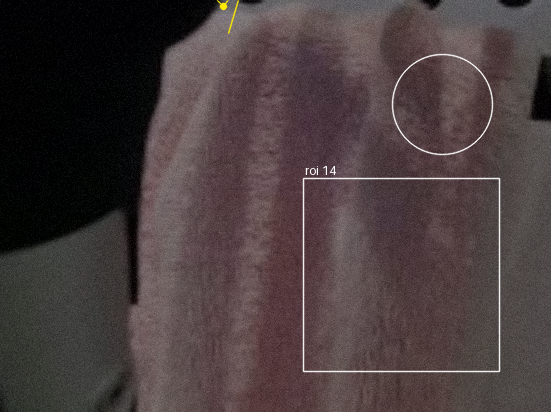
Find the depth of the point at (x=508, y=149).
13.0 cm
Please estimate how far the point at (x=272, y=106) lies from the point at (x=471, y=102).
5.4 cm
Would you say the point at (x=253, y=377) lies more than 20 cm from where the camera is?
no
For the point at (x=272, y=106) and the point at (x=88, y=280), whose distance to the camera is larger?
the point at (x=272, y=106)
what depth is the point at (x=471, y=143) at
13.0 cm
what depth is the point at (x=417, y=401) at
14.5 cm
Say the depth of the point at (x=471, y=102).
12.9 cm
